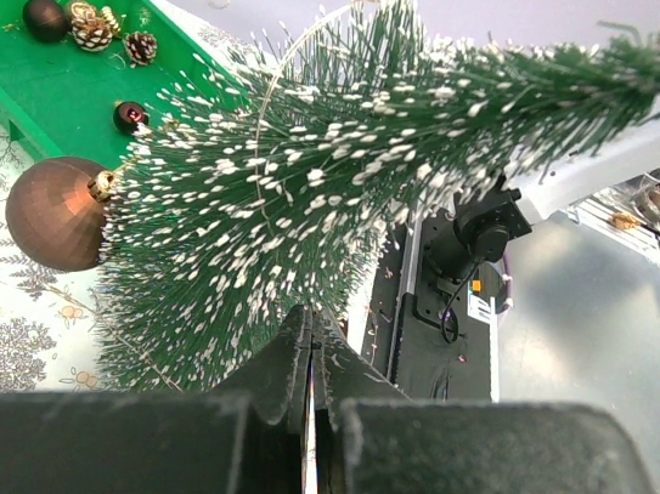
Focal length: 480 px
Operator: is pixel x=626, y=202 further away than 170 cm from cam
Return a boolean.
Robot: false
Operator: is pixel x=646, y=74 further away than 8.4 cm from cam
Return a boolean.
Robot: true
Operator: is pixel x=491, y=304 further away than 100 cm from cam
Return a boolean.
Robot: false
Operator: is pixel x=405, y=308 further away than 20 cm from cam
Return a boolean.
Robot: true
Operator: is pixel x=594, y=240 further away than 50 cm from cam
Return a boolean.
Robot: true
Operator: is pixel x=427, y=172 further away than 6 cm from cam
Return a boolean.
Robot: true
